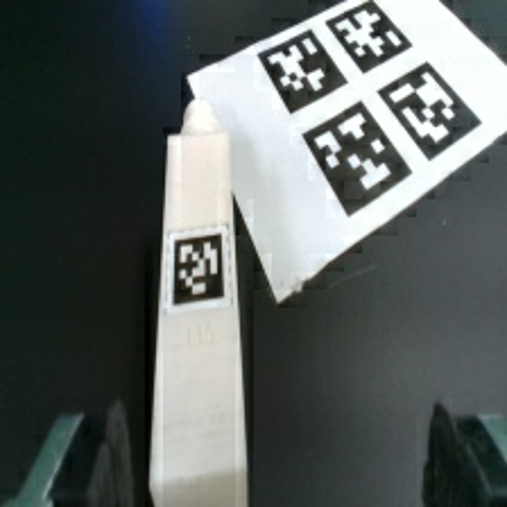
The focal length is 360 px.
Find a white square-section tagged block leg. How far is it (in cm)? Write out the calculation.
Position in the image: (198, 261)
Edges: (166, 271), (230, 268)
Apparent size = √((230 - 166)² + (271 - 268)²) = 64 px
True size ≈ 2.5 cm
Distance = focal length × true size / apparent size = 360 × 2.5 / 64 = 14.1 cm
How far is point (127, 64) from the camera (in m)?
0.262
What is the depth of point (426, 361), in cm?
16.3
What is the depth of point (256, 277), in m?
0.182
